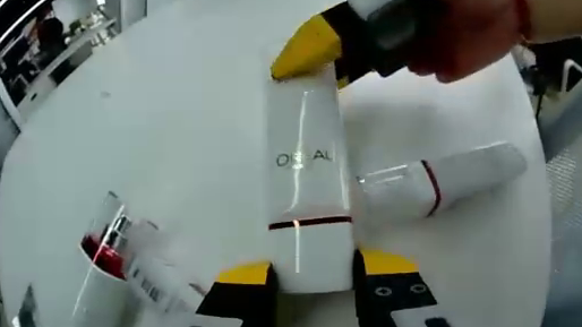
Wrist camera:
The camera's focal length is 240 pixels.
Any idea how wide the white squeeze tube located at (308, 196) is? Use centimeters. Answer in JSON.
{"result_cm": 4.0}
